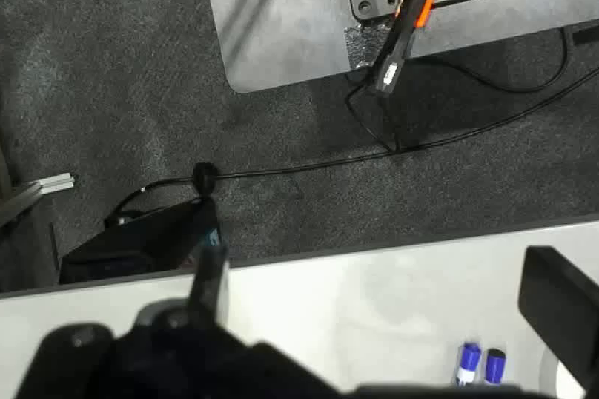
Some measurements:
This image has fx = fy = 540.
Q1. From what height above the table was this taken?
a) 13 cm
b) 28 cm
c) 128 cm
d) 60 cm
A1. d

